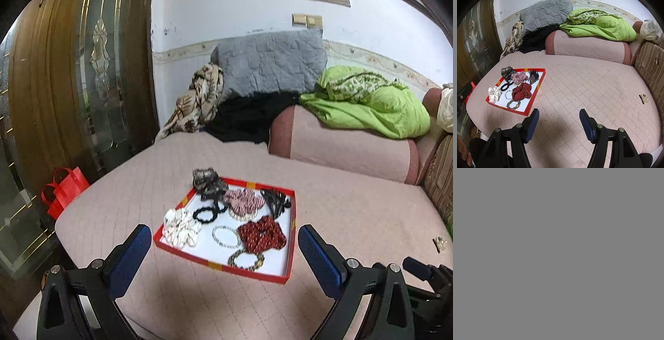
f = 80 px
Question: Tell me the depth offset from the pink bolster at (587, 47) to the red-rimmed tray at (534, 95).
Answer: -23.4 cm

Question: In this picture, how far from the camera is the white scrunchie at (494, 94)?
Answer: 29.2 cm

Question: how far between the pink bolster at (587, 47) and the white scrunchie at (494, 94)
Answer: 69.8 cm

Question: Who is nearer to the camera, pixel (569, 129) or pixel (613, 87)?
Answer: pixel (569, 129)

